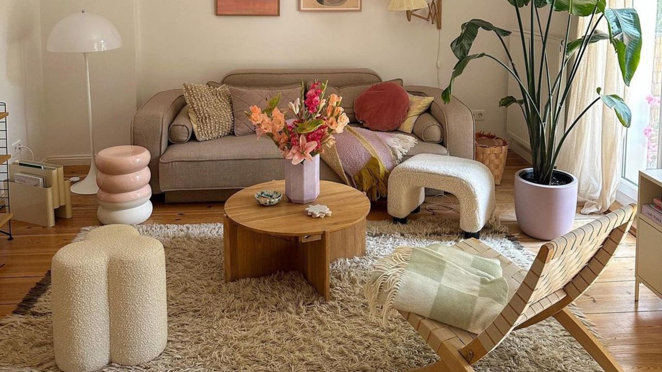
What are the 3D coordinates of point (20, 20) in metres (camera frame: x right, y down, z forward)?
(-2.04, -1.09, 4.86)

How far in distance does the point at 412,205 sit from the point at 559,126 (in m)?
1.26

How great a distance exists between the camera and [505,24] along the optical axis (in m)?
5.71

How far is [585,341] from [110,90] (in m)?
3.84

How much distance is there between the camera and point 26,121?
5.03 metres

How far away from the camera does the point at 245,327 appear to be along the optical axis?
3105mm

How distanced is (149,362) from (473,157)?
257 centimetres

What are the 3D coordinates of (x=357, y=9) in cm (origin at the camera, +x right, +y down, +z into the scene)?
(20, -132, 553)

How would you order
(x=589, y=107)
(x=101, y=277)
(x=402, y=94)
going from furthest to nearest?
1. (x=402, y=94)
2. (x=589, y=107)
3. (x=101, y=277)

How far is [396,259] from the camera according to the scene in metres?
2.83

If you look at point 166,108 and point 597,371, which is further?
point 166,108

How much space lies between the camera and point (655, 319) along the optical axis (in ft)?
10.5

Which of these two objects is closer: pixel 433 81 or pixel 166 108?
pixel 166 108

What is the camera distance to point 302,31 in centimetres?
555

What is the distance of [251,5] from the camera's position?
17.9ft

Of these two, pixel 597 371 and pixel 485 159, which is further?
pixel 485 159

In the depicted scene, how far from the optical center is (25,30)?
4.95 meters

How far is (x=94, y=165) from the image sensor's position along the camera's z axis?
507 cm

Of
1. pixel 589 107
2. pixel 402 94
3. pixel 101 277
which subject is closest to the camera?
pixel 101 277

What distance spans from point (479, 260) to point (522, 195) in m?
1.32

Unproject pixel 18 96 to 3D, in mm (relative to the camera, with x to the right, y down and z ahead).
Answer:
(-2065, -593, 4879)

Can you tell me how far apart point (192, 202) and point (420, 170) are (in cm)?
152

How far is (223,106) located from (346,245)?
1610 mm
